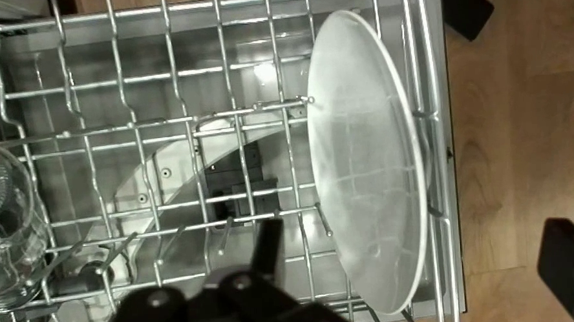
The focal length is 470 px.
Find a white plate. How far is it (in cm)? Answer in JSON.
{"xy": [368, 164], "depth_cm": 32.7}
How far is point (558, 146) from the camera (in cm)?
102.4
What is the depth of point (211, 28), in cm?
77.1
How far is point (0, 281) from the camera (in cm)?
30.3
